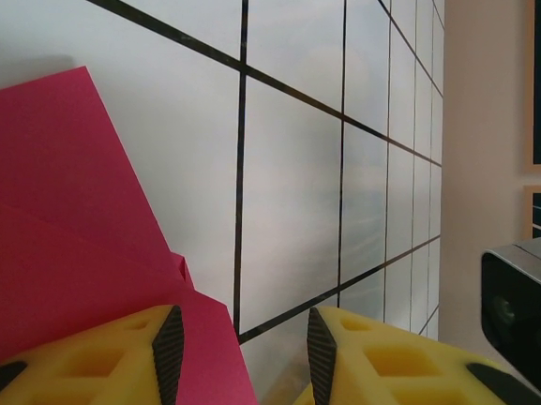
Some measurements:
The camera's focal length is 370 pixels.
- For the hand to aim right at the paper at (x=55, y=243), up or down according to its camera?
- As shown by the wrist cam, the gripper reaches the paper at (x=55, y=243) in aim by moving up.
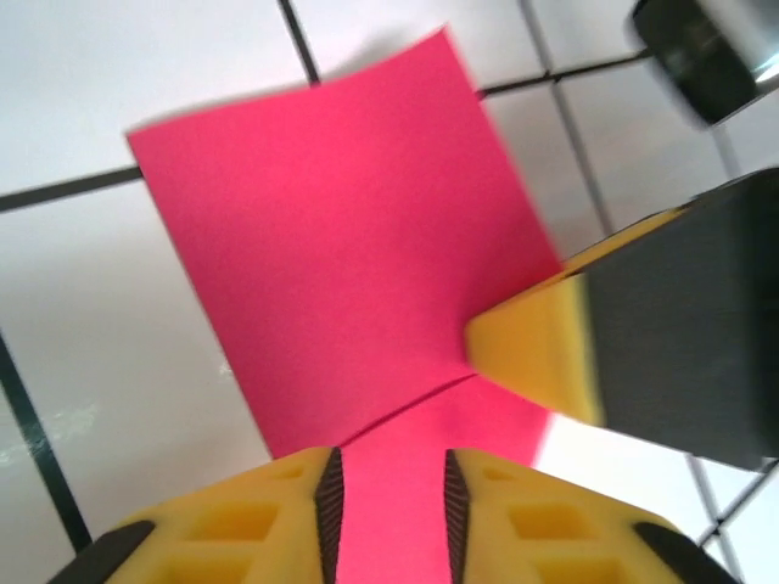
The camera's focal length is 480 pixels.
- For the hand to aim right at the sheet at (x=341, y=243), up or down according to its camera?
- As shown by the wrist cam, the gripper reaches the sheet at (x=341, y=243) in aim by moving up.
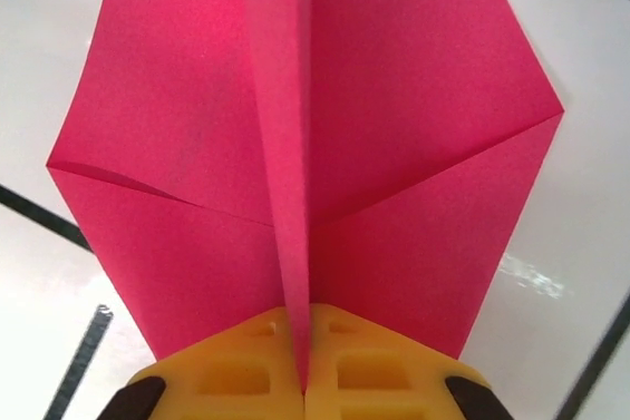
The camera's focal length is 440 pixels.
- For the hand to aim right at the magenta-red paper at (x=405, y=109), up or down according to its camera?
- As shown by the wrist cam, the gripper reaches the magenta-red paper at (x=405, y=109) in aim by moving up.
